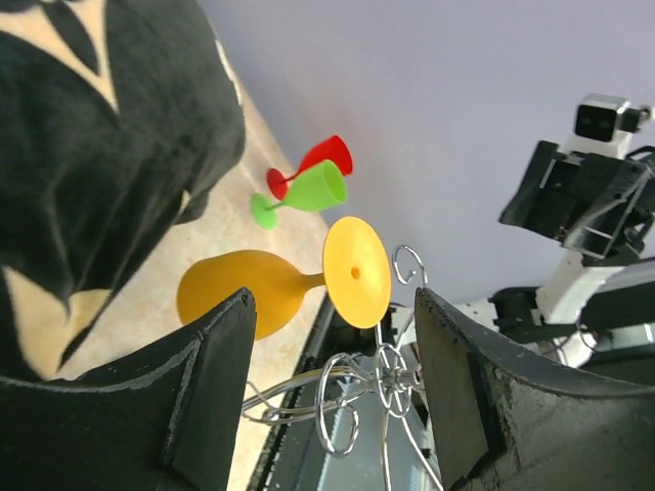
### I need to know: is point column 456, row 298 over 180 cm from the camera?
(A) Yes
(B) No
B

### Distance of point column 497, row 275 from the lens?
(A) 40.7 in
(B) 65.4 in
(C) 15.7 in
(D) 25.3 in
A

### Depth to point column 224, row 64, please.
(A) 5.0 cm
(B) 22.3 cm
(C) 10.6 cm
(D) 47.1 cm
D

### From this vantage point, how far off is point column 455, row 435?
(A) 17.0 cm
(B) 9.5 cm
B

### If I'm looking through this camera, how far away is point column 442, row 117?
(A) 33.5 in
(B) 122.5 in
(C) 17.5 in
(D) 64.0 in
A

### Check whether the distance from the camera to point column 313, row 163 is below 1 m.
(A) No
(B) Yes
B

